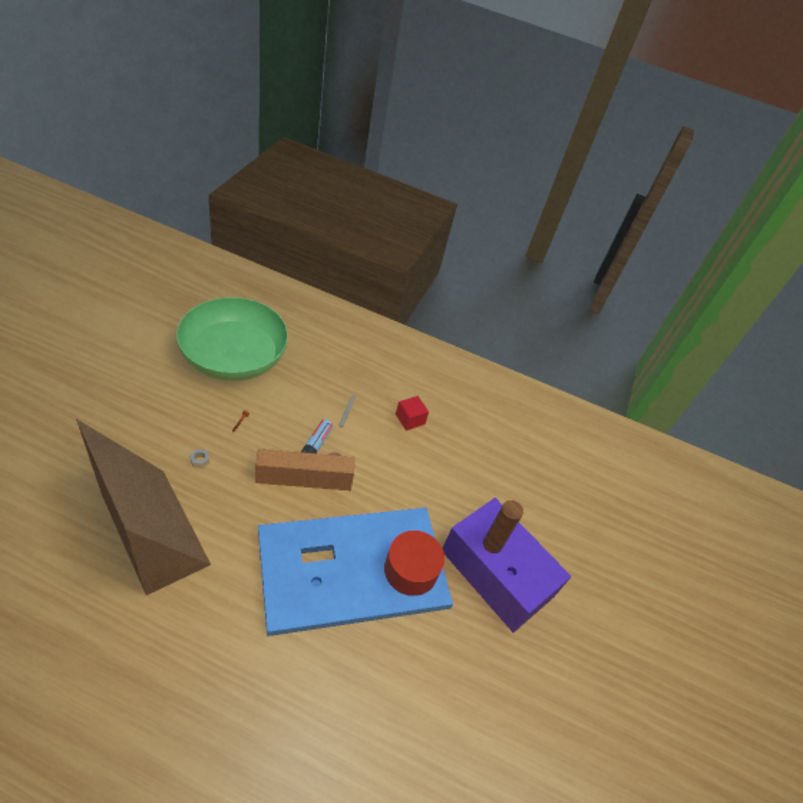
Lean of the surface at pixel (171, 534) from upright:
27 deg
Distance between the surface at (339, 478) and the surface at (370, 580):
10.2 centimetres
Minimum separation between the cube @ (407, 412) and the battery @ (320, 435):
7.3 centimetres
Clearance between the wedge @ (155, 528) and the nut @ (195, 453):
2.5 centimetres
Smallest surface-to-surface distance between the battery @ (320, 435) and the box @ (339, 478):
0.7 centimetres
